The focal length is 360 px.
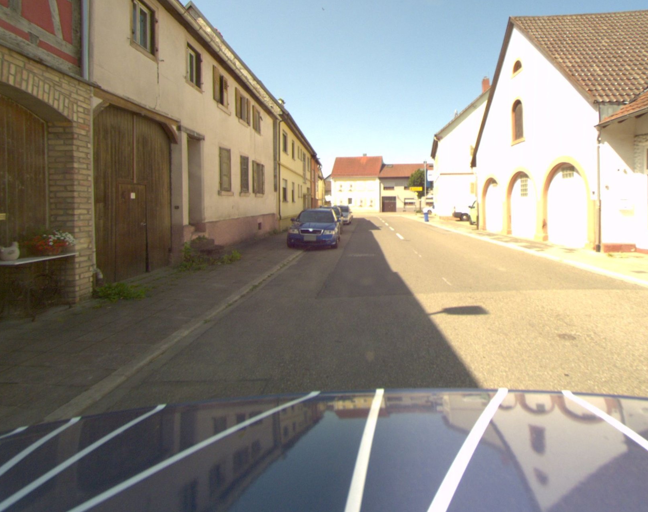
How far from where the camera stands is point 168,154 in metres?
9.15

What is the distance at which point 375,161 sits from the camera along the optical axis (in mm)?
72890

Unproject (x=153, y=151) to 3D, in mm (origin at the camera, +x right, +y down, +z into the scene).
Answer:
(-3754, -2414, 8727)

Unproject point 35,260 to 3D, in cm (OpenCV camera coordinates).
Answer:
(-367, 0, 546)

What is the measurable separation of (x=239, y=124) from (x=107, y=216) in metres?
7.58

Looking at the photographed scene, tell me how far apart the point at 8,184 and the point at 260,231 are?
11.9 meters

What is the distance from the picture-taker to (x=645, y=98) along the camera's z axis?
8.75 meters

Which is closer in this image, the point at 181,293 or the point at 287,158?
the point at 181,293

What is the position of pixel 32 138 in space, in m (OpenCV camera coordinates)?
(-4.01, -1.70, 5.67)

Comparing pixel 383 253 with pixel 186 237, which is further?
pixel 383 253

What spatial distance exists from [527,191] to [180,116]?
1379 centimetres

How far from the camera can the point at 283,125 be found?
69.9 feet

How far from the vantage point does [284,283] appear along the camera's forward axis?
8336 mm

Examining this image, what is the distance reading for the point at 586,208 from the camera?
10769 millimetres

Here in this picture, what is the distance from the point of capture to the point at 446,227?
25.3 meters

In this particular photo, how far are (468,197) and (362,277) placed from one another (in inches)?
1022

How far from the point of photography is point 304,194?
3102cm

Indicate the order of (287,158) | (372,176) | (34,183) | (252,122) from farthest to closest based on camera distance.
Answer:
1. (372,176)
2. (287,158)
3. (252,122)
4. (34,183)

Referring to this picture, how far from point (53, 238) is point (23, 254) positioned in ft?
1.46

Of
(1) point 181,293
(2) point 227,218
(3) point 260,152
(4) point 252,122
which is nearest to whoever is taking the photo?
(1) point 181,293

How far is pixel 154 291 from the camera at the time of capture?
7.74 metres

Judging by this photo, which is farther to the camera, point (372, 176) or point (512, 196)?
point (372, 176)

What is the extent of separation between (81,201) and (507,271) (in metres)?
8.56
